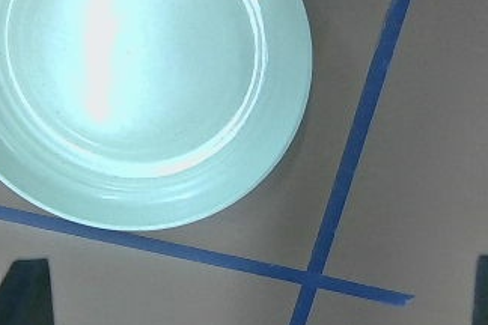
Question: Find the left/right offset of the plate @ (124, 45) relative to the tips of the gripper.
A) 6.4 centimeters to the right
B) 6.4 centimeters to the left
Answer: B)

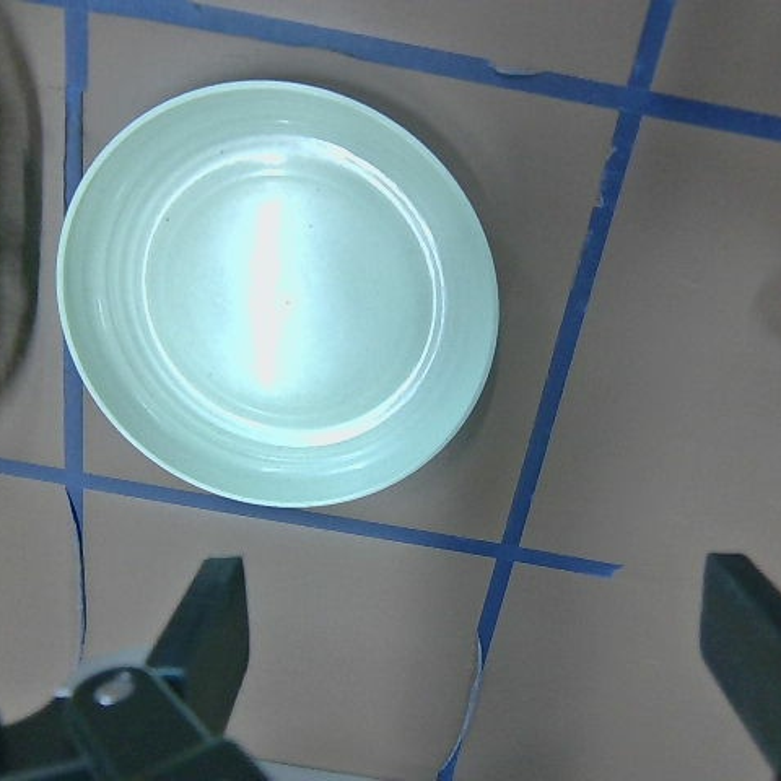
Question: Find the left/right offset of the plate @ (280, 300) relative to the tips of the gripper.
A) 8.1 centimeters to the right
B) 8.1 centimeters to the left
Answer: B)

